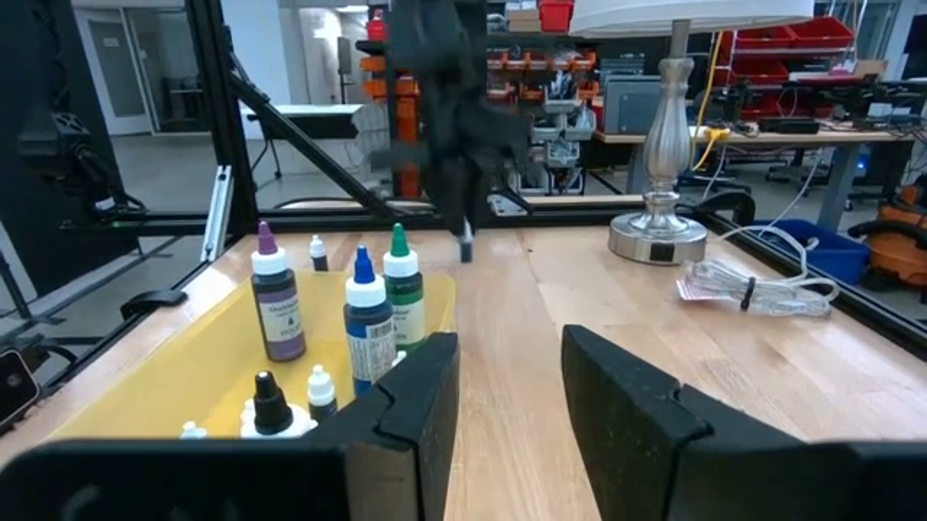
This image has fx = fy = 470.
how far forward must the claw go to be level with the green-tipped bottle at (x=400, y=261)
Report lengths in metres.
The green-tipped bottle at (x=400, y=261) is 0.245 m ahead.

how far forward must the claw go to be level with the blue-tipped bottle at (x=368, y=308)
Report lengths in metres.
The blue-tipped bottle at (x=368, y=308) is 0.190 m ahead.

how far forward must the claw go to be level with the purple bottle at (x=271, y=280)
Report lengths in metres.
The purple bottle at (x=271, y=280) is 0.249 m ahead.

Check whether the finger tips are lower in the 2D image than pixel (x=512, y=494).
No.

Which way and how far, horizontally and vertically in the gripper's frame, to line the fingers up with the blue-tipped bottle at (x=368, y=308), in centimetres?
Move 7.7 cm left and 8.5 cm down.

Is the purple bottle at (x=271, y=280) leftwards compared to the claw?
yes

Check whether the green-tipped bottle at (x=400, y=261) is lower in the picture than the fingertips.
No.

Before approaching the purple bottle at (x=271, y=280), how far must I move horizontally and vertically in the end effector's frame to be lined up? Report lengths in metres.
It's 0.167 m left and 0.089 m down in the gripper's frame.

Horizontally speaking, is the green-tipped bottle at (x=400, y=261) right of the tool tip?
no

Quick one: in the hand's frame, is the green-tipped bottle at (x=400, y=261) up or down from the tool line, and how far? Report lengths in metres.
Move the gripper 0.071 m down.

